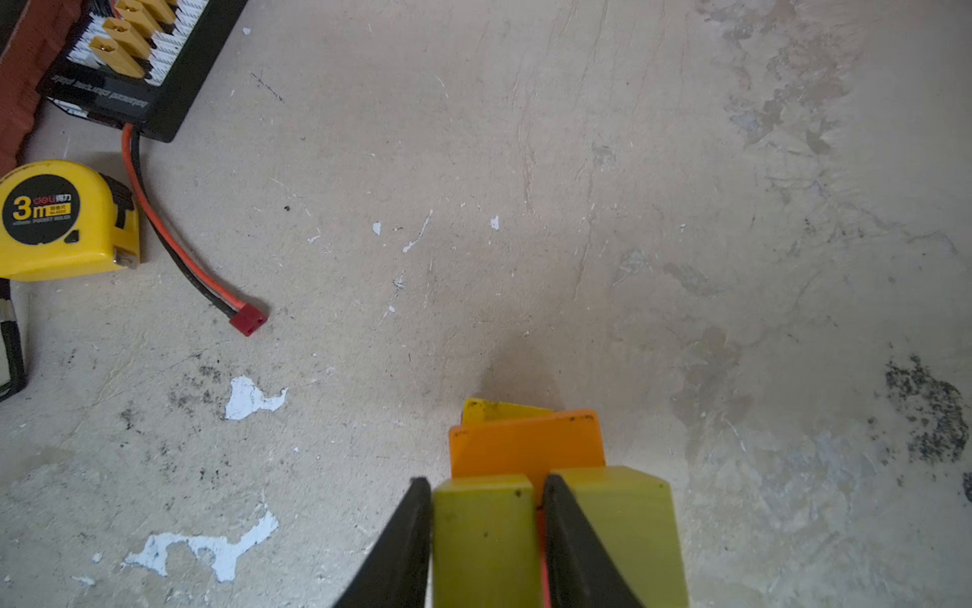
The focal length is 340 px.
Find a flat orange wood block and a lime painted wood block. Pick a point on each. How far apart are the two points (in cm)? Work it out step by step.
Flat orange wood block: pixel (525, 442), depth ~ 12.7 cm
Lime painted wood block: pixel (484, 542), depth ~ 8.5 cm
Difference across the image ~ 1.7 cm
Depth difference = 12.7 - 8.5 = 4.2 cm
Straight-line distance = sqrt(difference across the image**2 + depth difference**2) = sqrt(1.7**2 + 4.2**2) = 4.5 cm
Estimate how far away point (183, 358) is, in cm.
18.3
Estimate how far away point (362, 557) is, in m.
0.17
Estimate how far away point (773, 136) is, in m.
0.24
